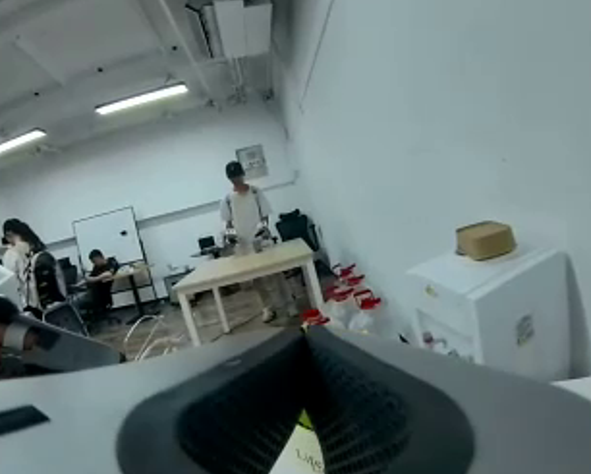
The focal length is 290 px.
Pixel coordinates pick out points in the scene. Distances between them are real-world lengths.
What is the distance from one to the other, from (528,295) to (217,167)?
197.53 inches

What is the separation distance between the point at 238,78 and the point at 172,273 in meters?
3.47

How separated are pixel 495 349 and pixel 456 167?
1.957 ft

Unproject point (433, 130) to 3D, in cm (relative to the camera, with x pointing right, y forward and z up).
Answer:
(50.2, 93.8, 37.3)

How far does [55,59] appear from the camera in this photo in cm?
267.9

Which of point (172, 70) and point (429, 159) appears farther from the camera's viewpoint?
point (172, 70)

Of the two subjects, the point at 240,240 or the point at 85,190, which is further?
the point at 85,190

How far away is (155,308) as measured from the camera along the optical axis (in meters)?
4.78

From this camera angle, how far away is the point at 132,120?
181.28 inches

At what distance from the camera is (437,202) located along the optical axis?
3.530 feet

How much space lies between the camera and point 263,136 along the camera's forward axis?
5.05 metres

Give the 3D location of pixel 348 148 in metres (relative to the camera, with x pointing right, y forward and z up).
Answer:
(0.378, 1.977, 0.627)

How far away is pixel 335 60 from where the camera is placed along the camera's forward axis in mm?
1676

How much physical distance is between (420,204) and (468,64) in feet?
2.17

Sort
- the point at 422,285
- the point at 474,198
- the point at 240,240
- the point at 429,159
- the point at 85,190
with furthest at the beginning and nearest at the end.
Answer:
the point at 85,190
the point at 240,240
the point at 429,159
the point at 474,198
the point at 422,285

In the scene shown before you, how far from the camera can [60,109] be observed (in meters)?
3.67

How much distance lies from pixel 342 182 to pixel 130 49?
330.0 centimetres

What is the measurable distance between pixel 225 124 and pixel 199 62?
1534 millimetres

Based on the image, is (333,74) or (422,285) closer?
(422,285)

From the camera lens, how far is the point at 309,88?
255.3 cm

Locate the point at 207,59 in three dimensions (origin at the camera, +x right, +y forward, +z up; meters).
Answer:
(-1.178, 3.262, 2.265)

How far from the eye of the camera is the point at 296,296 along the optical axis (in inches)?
143.42

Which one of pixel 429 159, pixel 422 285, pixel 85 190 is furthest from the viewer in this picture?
pixel 85 190
